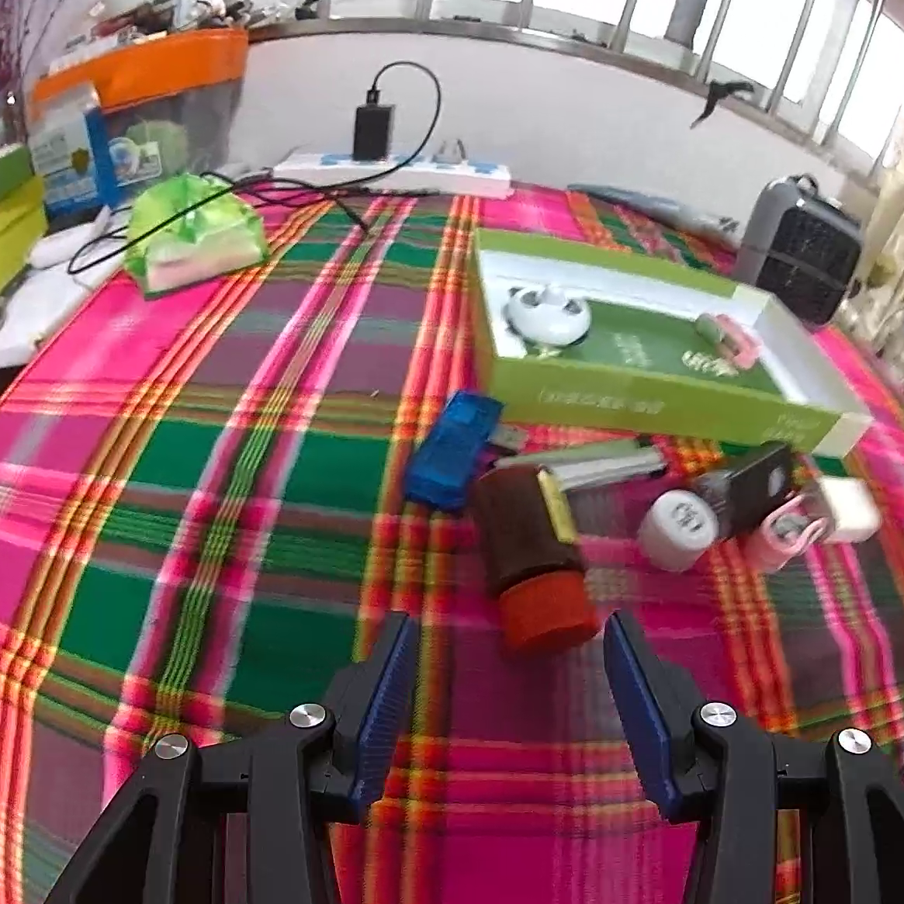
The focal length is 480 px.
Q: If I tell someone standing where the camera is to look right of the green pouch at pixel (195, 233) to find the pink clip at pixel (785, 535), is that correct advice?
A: yes
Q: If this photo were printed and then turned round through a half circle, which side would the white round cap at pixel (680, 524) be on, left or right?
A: left
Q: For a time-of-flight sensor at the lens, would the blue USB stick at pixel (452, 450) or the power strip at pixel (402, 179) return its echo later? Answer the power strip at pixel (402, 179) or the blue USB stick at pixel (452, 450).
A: the power strip
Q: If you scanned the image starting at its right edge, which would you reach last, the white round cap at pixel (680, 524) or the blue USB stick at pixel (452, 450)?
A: the blue USB stick
